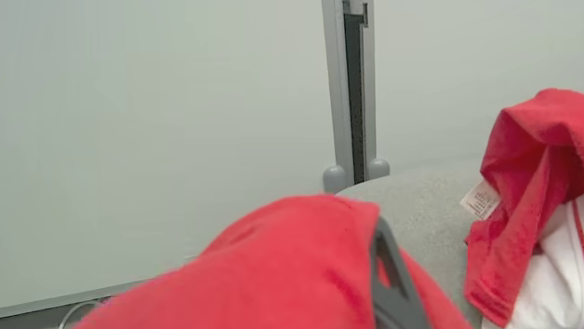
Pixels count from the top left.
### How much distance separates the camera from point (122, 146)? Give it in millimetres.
Roughly 724 millimetres from the viewpoint.

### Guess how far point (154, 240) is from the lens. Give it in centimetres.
About 80.0 centimetres from the camera.

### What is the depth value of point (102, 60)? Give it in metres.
I'd say 0.668 metres.

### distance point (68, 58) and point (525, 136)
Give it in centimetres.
My estimate is 60.1 centimetres.

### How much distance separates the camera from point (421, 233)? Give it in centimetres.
Approximately 38.3 centimetres.

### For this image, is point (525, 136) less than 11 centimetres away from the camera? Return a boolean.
false

